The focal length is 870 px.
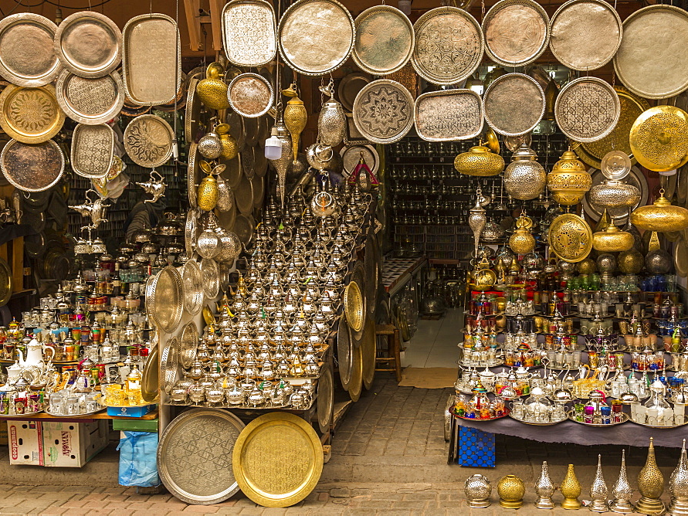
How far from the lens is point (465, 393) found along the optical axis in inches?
220

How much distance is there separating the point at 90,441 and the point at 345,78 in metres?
3.73

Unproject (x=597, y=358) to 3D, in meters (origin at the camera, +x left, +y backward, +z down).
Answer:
(-1.71, -5.82, 0.68)

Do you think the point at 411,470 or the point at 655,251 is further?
the point at 655,251

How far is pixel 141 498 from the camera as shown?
5.28 metres

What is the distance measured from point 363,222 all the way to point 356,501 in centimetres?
268

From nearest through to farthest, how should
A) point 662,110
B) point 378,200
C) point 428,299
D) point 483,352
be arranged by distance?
point 662,110 → point 483,352 → point 378,200 → point 428,299

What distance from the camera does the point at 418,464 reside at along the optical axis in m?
5.55

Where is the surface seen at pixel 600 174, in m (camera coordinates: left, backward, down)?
(-1.89, -6.39, -0.61)

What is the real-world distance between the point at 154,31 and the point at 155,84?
1.04 ft

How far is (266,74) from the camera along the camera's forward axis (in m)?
6.46

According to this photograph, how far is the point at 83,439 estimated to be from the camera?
5.55 meters

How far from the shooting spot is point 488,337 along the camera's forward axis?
628 cm

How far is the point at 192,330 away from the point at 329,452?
120 centimetres

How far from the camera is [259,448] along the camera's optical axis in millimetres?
5155

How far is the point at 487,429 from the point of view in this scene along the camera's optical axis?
527 cm

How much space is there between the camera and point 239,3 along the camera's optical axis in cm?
506

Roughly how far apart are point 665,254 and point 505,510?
2.72m

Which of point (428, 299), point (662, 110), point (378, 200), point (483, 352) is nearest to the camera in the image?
point (662, 110)

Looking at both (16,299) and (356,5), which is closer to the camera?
(356,5)

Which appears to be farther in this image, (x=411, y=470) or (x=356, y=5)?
(x=356, y=5)

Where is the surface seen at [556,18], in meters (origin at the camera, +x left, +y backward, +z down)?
(-1.19, -4.85, -1.34)

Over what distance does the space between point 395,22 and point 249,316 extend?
2.25 metres
